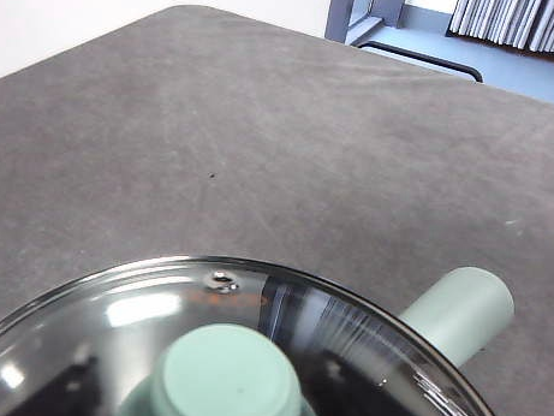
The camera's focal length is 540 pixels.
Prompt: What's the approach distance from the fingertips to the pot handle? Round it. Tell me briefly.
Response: Looks like 10 centimeters.

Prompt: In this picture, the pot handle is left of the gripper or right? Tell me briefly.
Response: Right for the pot handle.

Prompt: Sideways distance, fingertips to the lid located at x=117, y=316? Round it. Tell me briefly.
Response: Estimate: 3 centimeters to the left.

